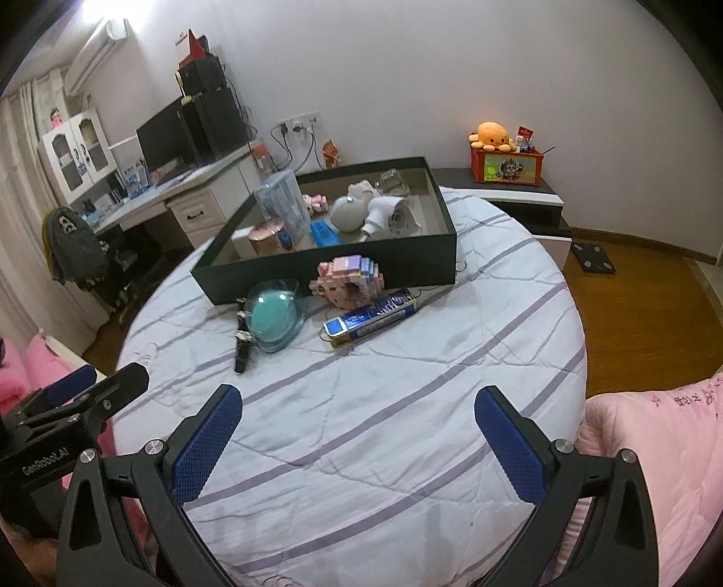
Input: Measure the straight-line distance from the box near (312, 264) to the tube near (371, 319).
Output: 7 cm
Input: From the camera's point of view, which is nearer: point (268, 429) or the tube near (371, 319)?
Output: point (268, 429)
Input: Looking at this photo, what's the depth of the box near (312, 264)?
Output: 25 cm
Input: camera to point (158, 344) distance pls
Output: 27 cm
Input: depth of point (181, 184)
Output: 96 cm
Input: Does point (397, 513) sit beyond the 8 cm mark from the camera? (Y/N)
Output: Y
